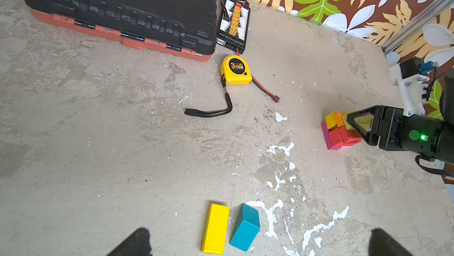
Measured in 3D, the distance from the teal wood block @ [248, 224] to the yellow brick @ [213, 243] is 2.1 inches.
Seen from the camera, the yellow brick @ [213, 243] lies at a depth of 11.8 inches.
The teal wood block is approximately 1.4 inches in width.
